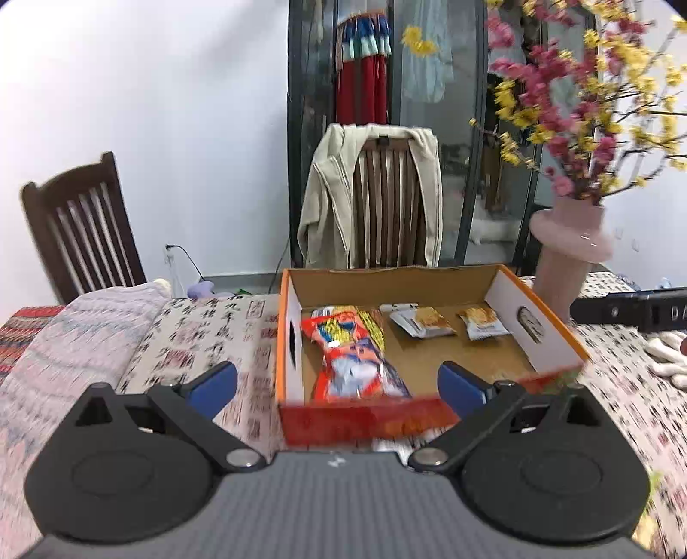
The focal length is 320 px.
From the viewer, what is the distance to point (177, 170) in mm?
1369

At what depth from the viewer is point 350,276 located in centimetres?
42.1

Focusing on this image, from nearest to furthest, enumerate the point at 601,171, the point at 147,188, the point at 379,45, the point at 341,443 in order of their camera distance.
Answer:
the point at 341,443
the point at 601,171
the point at 379,45
the point at 147,188

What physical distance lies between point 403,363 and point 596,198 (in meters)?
0.364

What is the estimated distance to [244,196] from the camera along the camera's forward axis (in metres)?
1.564

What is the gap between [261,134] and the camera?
1.450 metres

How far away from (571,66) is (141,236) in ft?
4.239

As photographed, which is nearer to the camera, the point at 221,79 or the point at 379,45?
the point at 379,45

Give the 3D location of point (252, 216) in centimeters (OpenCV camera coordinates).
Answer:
(-45.1, -36.5, 162.2)

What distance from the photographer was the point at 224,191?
1518mm

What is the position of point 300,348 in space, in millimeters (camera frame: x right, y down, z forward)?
(-43, 73, 363)

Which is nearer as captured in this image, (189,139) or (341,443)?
(341,443)

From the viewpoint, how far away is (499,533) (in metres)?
0.036

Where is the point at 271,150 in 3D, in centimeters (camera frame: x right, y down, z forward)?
(-33.6, -68.1, 150.1)

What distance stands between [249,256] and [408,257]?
89.9 centimetres

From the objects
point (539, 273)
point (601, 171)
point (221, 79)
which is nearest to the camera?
point (601, 171)

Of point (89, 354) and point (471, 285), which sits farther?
point (471, 285)

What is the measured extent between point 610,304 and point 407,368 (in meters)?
0.232

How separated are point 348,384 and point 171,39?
5.478ft

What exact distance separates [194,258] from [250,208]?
40.9 cm

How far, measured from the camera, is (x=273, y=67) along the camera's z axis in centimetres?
131.2

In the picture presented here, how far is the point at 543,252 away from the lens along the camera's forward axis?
41.5cm

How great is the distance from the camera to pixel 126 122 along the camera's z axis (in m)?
0.831
